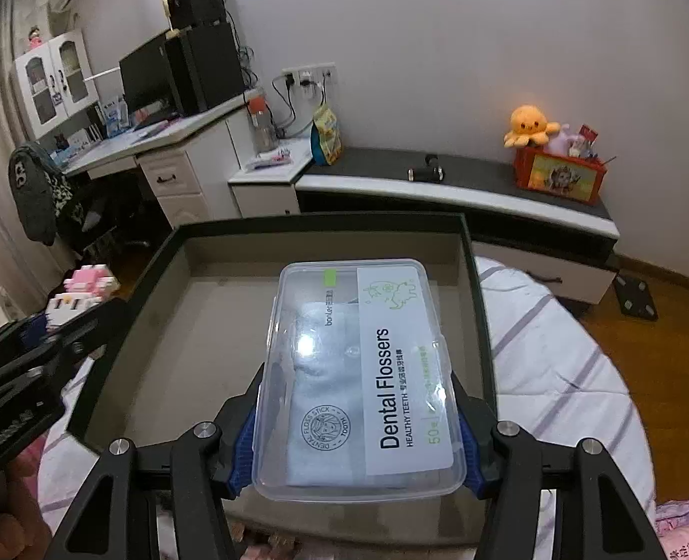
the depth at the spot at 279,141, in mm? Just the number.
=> 1318
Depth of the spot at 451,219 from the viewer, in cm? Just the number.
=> 23.9
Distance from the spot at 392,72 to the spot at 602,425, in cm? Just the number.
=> 123.0
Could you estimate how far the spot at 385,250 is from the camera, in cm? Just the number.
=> 26.9
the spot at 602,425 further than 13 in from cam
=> No
